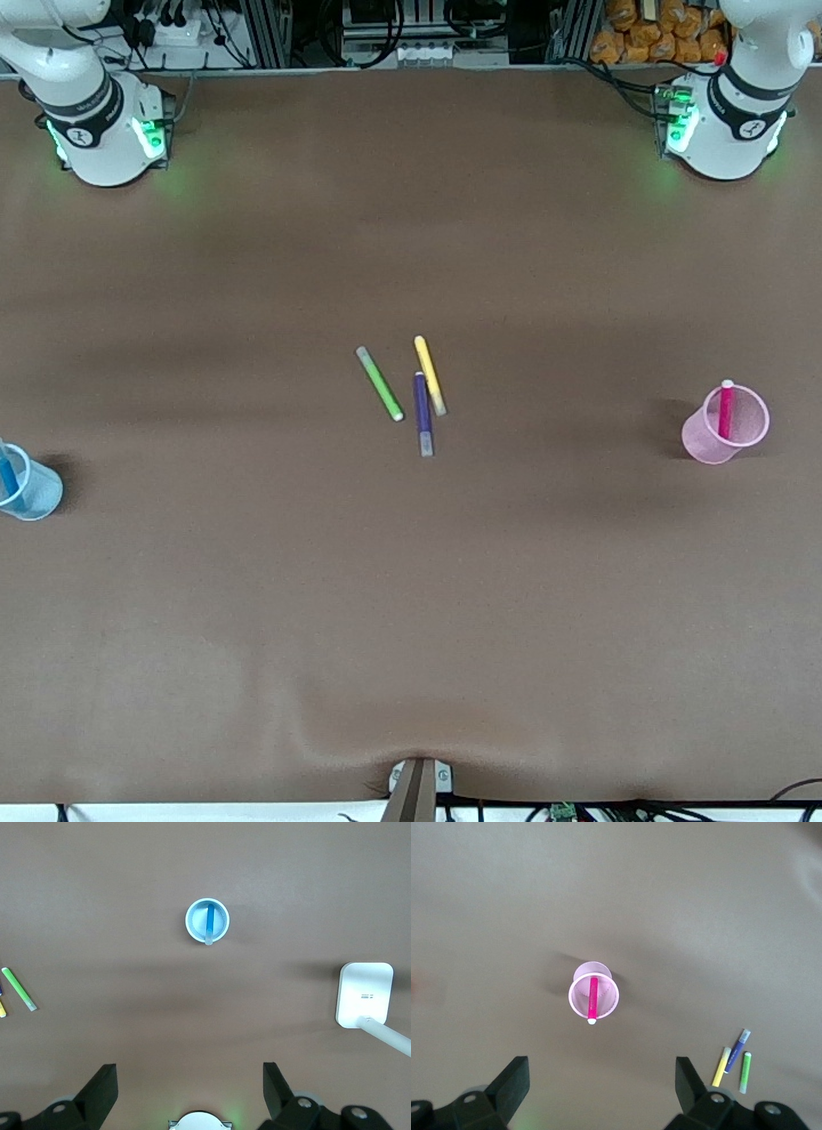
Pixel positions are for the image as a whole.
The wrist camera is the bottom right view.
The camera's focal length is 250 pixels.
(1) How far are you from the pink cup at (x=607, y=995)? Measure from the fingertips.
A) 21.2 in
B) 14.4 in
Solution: B) 14.4 in
